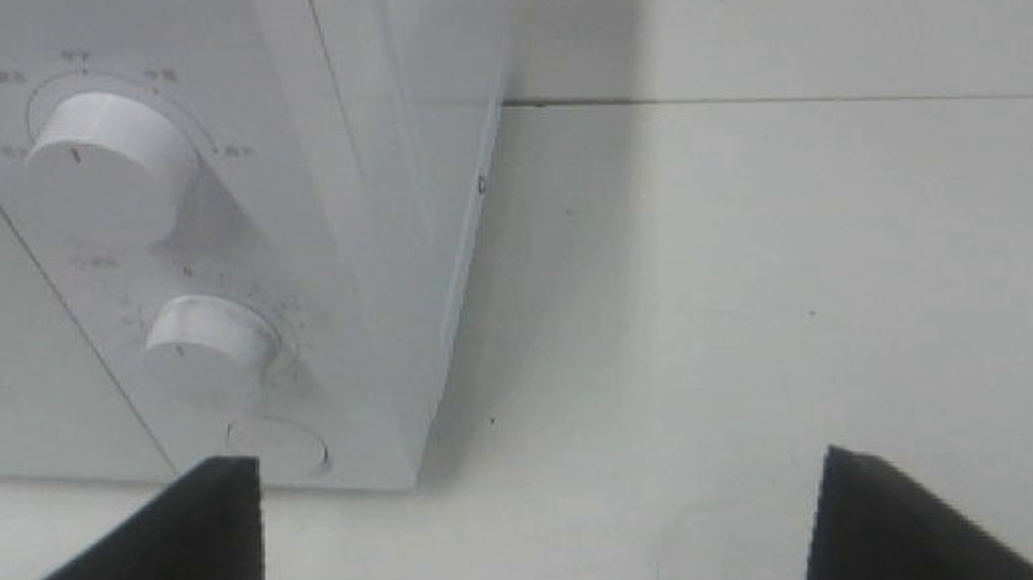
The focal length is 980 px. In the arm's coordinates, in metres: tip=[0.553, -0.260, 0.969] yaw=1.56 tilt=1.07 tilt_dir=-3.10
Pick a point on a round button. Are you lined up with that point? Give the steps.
Round button: pixel (109, 169)
Where the gripper would land if lowered vertically: below the image
Gap right in the image ≈ -0.104 m
Gap up in the image ≈ 0.119 m
Image right, in the arm's axes = (cos(yaw), sin(yaw)) = (cos(1.56), sin(1.56)) = (0.011, 1.000)
Image up, in the arm's axes = (-sin(yaw), cos(yaw)) = (-1.000, 0.011)
Move = gap right × image right + gap up × image up = -0.104 × (0.011, 1.000) + 0.119 × (-1.000, 0.011) = (-0.120, -0.103) m
Goal = tip + move = (0.553, -0.260) + (-0.120, -0.103) = (0.433, -0.363) m
Length of the move = √((-0.120)² + (-0.103)²) = 0.158 m
Lined up (within 0.02 m)? 0.158 ≥ 0.02, so no
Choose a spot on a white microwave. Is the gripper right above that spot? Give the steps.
White microwave: pixel (202, 82)
Where the gripper would land if lowered vertically: below the image
Gap right in the image ≈ -0.080 m
Gap up in the image ≈ 0.134 m
Image right, in the arm's axes = (cos(yaw), sin(yaw)) = (cos(1.56), sin(1.56)) = (0.011, 1.000)
Image up, in the arm's axes = (-sin(yaw), cos(yaw)) = (-1.000, 0.011)
Move = gap right × image right + gap up × image up = -0.080 × (0.011, 1.000) + 0.134 × (-1.000, 0.011) = (-0.135, -0.079) m
Goal = tip + move = (0.553, -0.260) + (-0.135, -0.079) = (0.418, -0.339) m
Length of the move = √((-0.135)² + (-0.079)²) = 0.156 m
Lined up (within 0.02 m)? 0.156 ≥ 0.02, so no
